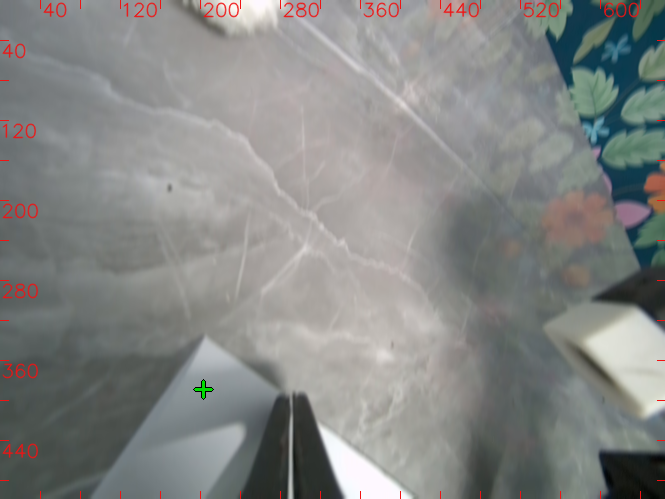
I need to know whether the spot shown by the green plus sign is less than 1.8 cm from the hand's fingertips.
No
